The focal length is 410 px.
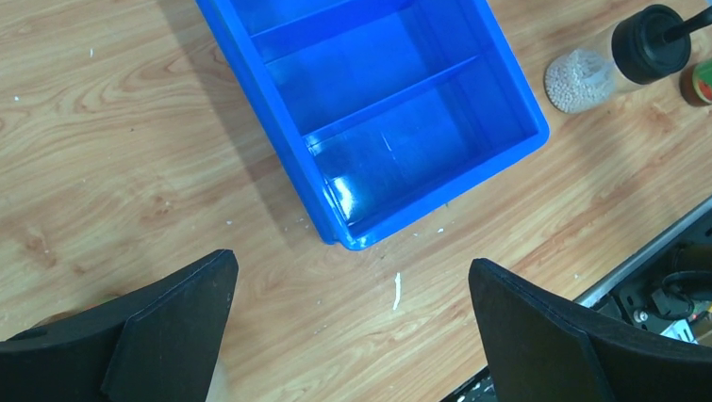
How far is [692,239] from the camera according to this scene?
46.5 centimetres

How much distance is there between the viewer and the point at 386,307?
0.369 m

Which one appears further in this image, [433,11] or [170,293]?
[433,11]

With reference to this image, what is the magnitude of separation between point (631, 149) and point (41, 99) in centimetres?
58.2

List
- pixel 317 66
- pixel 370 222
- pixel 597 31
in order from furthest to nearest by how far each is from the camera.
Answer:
pixel 597 31 → pixel 317 66 → pixel 370 222

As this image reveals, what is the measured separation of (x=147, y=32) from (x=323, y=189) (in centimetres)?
21.2

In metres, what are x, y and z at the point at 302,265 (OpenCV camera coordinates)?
(-0.047, 0.057, 0.353)

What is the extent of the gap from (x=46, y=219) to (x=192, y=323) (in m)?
0.274

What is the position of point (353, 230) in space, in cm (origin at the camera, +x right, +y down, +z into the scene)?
(-0.2, 2.3, 31.6)

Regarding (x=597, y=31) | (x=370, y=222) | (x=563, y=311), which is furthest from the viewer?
(x=597, y=31)

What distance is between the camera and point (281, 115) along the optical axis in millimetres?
275

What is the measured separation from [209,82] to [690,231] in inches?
21.58

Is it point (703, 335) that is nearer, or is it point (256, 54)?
point (256, 54)

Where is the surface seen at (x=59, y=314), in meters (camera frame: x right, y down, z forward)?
(-0.224, 0.086, 0.299)

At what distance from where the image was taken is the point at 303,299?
350 millimetres

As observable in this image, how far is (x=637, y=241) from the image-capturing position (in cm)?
45.6

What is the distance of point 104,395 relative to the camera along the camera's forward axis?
0.071 m

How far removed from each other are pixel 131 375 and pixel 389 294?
30.5 cm

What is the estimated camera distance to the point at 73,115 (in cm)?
31.7

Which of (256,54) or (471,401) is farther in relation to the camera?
(471,401)

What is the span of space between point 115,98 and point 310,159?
0.588 ft

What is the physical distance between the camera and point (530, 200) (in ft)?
1.388

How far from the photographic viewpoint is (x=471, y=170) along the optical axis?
314 mm
